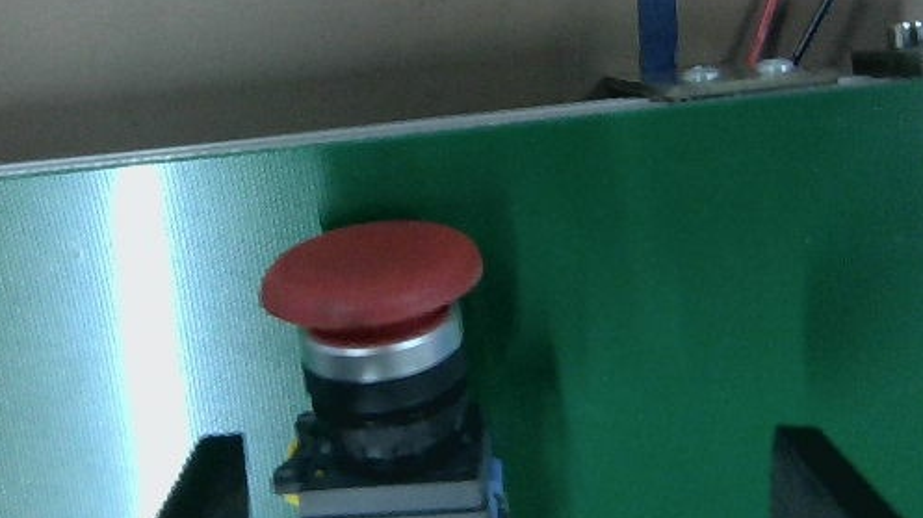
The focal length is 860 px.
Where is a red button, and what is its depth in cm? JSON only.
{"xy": [372, 283], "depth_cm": 14.8}
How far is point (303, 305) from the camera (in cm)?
14.9
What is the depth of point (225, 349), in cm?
17.9
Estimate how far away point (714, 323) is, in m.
0.172
